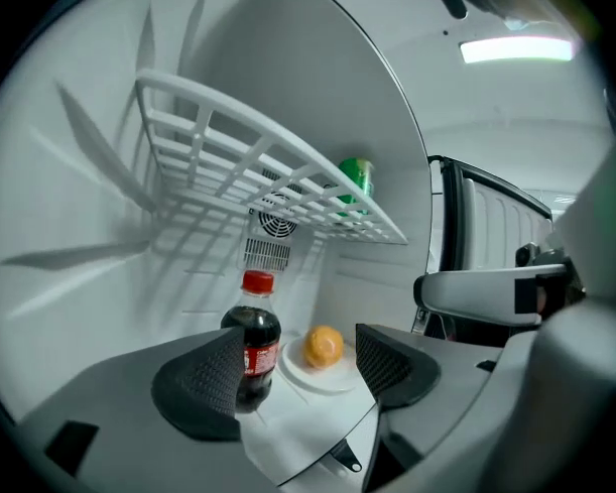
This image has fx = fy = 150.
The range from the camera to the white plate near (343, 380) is 19.3 centimeters.
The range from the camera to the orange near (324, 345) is 21.3 centimeters.
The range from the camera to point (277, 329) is 12.8 centimeters.
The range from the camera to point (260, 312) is 12.4 centimeters.
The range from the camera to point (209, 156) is 9.2 centimeters.
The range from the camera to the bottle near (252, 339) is 11.6 centimeters.
